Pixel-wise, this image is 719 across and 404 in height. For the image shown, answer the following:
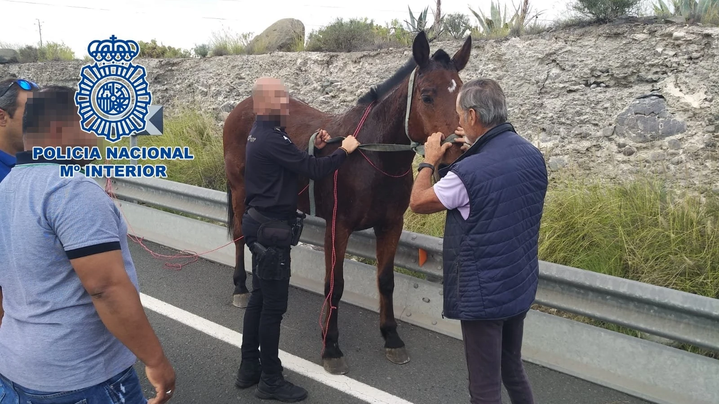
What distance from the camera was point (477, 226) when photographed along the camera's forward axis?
2.49 meters

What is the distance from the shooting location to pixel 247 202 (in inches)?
140

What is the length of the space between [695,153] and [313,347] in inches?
201

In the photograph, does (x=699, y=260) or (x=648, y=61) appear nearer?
(x=699, y=260)

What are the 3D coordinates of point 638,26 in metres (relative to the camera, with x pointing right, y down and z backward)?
(3.81, -2.40, -6.94)

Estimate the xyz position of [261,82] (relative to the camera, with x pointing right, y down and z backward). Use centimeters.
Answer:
(-64, -79, -335)

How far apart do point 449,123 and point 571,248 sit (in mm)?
2226

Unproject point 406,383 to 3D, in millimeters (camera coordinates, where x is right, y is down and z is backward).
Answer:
(337, 1303, -3654)

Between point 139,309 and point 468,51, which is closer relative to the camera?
point 139,309

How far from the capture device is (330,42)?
10.8m

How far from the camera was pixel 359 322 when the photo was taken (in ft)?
15.0

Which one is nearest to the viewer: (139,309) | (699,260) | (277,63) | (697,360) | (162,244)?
(139,309)

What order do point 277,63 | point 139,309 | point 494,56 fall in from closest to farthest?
point 139,309
point 494,56
point 277,63

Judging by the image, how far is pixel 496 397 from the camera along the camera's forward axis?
259 centimetres

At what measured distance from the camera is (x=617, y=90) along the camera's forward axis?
269 inches

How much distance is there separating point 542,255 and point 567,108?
3.27m

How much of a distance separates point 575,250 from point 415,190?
263 cm

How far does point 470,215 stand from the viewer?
2.51 m

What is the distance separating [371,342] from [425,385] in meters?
0.76

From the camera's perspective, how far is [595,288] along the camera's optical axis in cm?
351

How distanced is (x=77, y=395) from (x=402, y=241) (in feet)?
9.87

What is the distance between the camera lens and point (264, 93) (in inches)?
131

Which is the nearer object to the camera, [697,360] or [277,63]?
[697,360]
